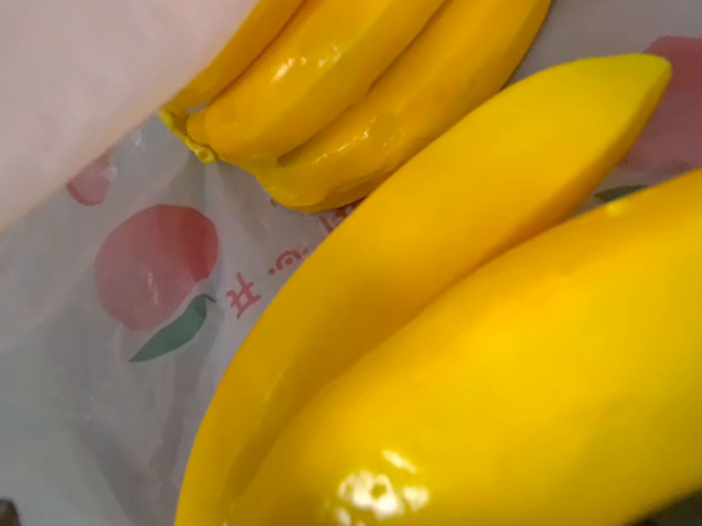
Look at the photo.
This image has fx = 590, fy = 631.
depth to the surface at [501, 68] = 7.2 inches
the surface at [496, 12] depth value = 6.8 inches
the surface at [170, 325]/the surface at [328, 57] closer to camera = the surface at [328, 57]
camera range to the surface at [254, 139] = 6.9 inches
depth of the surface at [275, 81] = 6.4 inches
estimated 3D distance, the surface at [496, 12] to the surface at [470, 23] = 0.3 inches
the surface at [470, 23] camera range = 6.8 inches
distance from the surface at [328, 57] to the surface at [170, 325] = 5.3 inches
